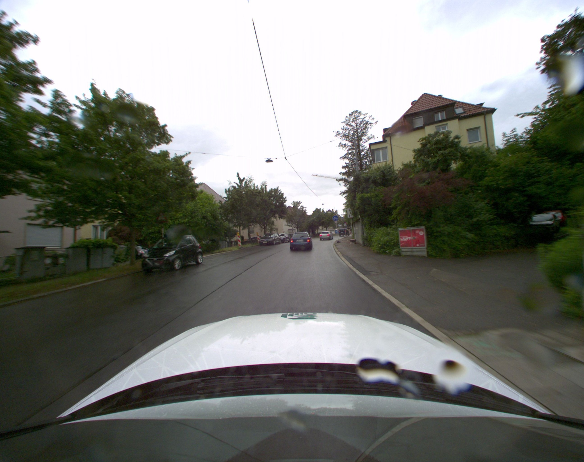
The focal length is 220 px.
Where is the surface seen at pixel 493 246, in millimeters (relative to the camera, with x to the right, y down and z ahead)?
(10350, 838, 11444)

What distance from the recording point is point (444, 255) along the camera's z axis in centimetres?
957

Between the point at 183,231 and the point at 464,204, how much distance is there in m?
21.1

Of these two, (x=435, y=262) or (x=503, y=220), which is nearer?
(x=435, y=262)

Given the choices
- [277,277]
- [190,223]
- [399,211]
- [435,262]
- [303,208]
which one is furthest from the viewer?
[303,208]

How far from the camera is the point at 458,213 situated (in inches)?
464

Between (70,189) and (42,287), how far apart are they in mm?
3941

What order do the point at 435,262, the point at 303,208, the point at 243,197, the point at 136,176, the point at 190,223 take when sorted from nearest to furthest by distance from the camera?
the point at 435,262
the point at 136,176
the point at 190,223
the point at 243,197
the point at 303,208

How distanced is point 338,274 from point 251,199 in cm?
1936

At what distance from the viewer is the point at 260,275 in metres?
7.56

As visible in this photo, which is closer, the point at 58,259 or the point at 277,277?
the point at 277,277

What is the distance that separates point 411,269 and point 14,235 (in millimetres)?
20821

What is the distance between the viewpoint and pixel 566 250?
3.80 m

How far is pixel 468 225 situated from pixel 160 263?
1410 cm

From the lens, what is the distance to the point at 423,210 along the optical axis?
32.5 ft

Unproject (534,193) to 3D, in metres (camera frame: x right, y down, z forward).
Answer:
(12.12, -1.80, 11.11)

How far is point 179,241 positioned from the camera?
11302 millimetres

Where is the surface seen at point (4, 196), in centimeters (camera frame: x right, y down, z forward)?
(-973, -110, 730)

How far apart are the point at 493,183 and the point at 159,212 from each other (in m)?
18.3

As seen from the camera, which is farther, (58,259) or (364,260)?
(58,259)

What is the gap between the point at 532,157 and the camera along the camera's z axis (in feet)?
35.2

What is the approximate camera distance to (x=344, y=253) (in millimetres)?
12728

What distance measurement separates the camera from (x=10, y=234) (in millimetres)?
12423
